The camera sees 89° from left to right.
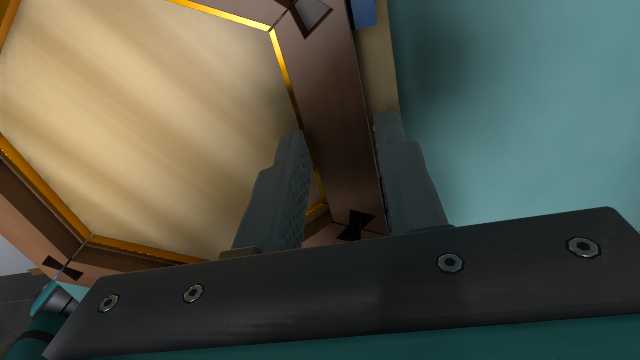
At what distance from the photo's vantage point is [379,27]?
15.0 centimetres

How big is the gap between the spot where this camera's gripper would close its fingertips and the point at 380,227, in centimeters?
6.8

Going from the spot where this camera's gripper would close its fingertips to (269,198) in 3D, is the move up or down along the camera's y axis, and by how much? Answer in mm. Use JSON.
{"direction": "down", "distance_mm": 25}

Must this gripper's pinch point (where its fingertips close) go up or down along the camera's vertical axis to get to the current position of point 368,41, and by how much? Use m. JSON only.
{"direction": "up", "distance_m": 0.047}

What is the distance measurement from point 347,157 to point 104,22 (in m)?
0.134

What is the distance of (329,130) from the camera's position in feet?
0.519

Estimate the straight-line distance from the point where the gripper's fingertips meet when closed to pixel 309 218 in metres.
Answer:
0.077

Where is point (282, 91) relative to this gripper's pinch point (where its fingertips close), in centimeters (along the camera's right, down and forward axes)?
(-2.9, -2.8, 2.0)

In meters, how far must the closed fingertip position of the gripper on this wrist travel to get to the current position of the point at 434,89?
0.066

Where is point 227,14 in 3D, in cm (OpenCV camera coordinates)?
(-4.1, -7.3, 14.4)

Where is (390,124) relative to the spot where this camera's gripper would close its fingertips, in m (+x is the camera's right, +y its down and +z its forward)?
(0.018, -0.004, -0.022)

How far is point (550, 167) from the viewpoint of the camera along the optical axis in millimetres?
202

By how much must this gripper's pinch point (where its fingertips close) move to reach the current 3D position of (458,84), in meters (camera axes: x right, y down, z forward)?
(0.065, -0.033, 0.024)

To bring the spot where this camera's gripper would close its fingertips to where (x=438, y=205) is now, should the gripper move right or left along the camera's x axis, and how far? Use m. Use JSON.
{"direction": "right", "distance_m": 0.022}

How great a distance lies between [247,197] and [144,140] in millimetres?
70

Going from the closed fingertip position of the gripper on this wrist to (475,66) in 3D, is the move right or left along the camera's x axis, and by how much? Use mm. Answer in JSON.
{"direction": "right", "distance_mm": 71}

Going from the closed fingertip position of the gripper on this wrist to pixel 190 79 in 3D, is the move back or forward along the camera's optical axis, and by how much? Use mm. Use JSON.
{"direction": "forward", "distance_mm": 19}

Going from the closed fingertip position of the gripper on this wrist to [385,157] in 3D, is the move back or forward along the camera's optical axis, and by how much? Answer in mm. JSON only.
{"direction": "back", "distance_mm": 39}

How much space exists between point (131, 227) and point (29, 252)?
0.068 metres

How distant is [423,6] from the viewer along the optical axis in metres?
0.155
